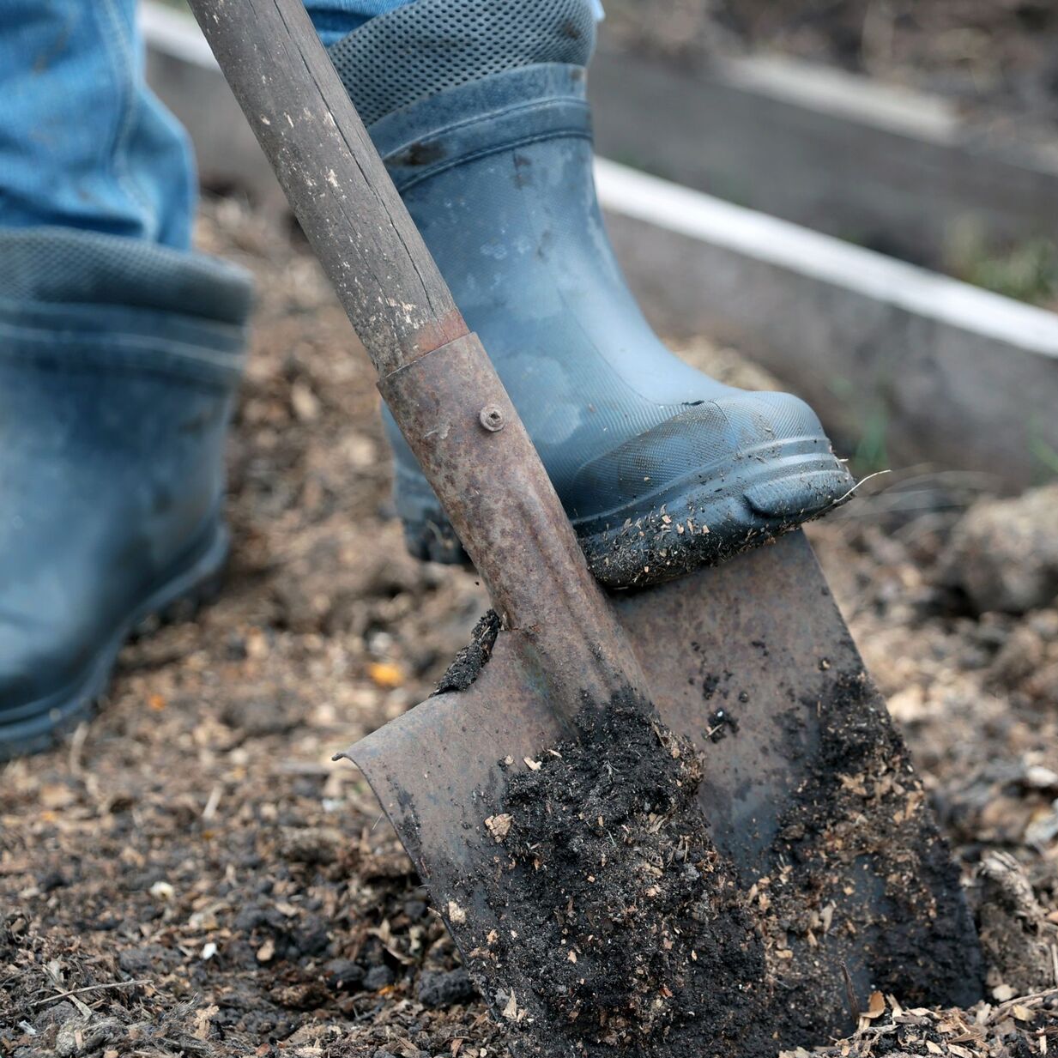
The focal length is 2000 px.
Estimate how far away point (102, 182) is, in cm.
104.3
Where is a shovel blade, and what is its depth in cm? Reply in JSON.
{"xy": [756, 802], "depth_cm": 85.1}
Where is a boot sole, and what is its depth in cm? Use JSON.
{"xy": [673, 516], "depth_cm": 82.7}
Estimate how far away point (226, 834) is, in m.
0.941
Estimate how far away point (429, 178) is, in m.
0.880
